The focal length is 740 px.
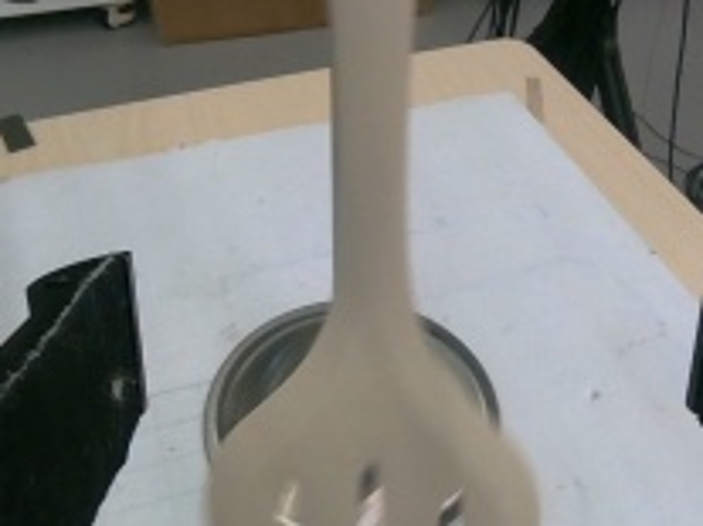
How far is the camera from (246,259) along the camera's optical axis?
45.2cm

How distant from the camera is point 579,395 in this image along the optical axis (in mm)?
388

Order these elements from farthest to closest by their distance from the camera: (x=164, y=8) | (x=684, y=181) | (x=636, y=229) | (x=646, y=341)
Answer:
(x=164, y=8), (x=684, y=181), (x=636, y=229), (x=646, y=341)

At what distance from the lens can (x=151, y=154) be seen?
0.525 meters

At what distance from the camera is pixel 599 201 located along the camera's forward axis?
0.502 metres

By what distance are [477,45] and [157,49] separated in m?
1.405

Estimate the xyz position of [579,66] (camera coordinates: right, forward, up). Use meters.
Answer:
(0.428, 1.399, 0.371)

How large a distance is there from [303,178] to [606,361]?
0.760 feet

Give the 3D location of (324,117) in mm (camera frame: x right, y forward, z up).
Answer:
(-22, 583, 115)

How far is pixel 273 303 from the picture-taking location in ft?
1.401

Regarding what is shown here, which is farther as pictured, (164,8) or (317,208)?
(164,8)

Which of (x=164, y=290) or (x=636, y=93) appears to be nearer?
(x=164, y=290)

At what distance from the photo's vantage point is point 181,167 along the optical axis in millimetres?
516

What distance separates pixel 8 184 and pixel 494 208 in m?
0.329

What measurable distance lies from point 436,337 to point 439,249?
0.074 m

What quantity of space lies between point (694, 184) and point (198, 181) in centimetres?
134.8

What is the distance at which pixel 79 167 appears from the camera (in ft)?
1.686

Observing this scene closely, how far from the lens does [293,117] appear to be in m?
0.583

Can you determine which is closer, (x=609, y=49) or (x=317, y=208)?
(x=317, y=208)

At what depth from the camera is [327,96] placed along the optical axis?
1.990 ft

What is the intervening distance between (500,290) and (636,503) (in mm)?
143

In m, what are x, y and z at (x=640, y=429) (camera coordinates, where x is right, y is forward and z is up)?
(0.145, 0.373, -0.084)

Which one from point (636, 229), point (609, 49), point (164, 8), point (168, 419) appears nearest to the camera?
point (168, 419)
